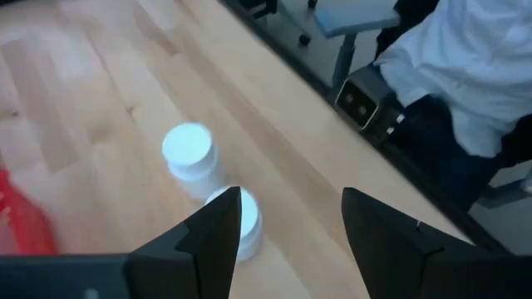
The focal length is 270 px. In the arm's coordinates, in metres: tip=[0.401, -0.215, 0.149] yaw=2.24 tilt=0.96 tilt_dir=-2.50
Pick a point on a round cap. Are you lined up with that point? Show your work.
Round cap: pixel (189, 150)
Where the gripper would land if lowered vertically: (278, 262)
Offset right in the image ≈ -0.064 m
Offset up in the image ≈ 0.059 m
Image right, in the arm's axes = (cos(yaw), sin(yaw)) = (cos(2.24), sin(2.24)) = (-0.620, 0.784)
Image up, in the arm's axes = (-sin(yaw), cos(yaw)) = (-0.784, -0.620)
Move = offset right * image right + offset up * image up = -0.064 * (-0.620, 0.784) + 0.059 * (-0.784, -0.620) = (-0.007, -0.087) m
New position = tip + move = (0.401, -0.215) + (-0.007, -0.087) = (0.394, -0.302) m
Distance to move = sqrt((-0.007)^2 + (-0.087)^2) = 0.087 m
Lined up (within 0.02 m)? 0.087 >= 0.02, so no
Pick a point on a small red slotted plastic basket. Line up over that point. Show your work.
Small red slotted plastic basket: pixel (22, 216)
Where the gripper would land if lowered vertically: (278, 262)
Offset right in the image ≈ -0.181 m
Offset up in the image ≈ 0.023 m
Image right, in the arm's axes = (cos(yaw), sin(yaw)) = (cos(2.24), sin(2.24)) = (-0.620, 0.784)
Image up, in the arm's axes = (-sin(yaw), cos(yaw)) = (-0.784, -0.620)
Move = offset right * image right + offset up * image up = -0.181 * (-0.620, 0.784) + 0.023 * (-0.784, -0.620) = (0.094, -0.156) m
New position = tip + move = (0.401, -0.215) + (0.094, -0.156) = (0.495, -0.371) m
Distance to move = sqrt(0.094^2 + (-0.156)^2) = 0.182 m
Lined up already (within 0.02 m)? 0.182 >= 0.02, so no
